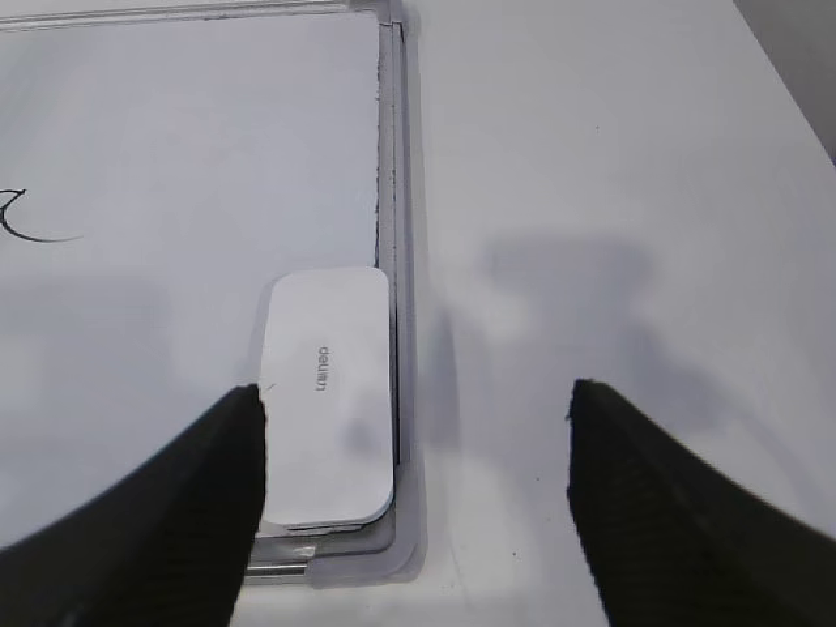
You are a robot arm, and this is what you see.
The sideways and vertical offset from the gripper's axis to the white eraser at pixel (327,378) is 1 in to the left and 3 in down.
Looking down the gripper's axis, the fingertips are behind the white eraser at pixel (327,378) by 6 in.
